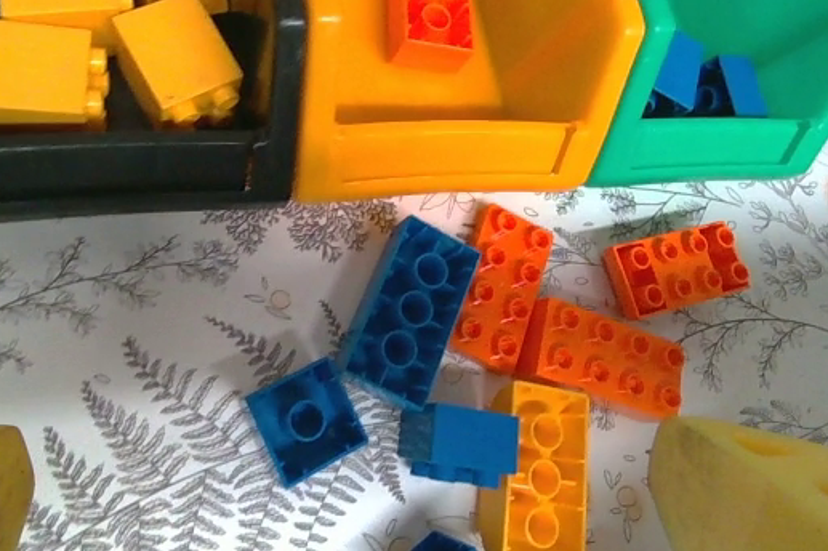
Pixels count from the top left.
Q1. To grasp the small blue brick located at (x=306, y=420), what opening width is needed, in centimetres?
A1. The small blue brick located at (x=306, y=420): about 3.1 centimetres.

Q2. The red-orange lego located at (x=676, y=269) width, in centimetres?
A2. Just about 3.2 centimetres.

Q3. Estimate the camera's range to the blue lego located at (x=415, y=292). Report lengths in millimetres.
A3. Its depth is about 225 millimetres.

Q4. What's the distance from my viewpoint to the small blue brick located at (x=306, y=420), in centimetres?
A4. 20.7 centimetres, roughly.

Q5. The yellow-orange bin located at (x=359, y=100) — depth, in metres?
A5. Around 0.265 metres.

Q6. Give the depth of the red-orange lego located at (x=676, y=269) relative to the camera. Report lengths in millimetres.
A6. 264 millimetres, roughly.

